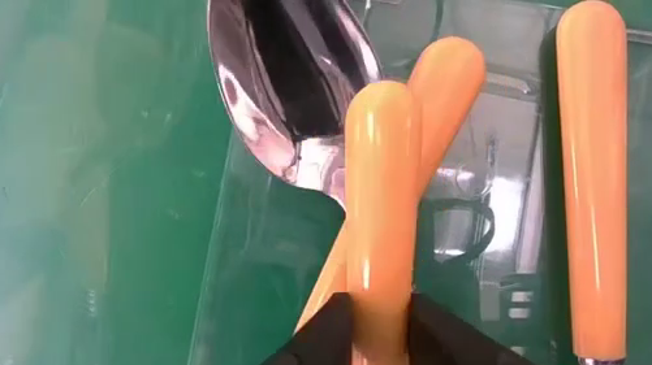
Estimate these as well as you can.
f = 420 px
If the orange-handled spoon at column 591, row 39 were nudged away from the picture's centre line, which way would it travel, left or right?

right

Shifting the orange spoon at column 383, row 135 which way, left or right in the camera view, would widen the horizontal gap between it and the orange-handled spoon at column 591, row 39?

left

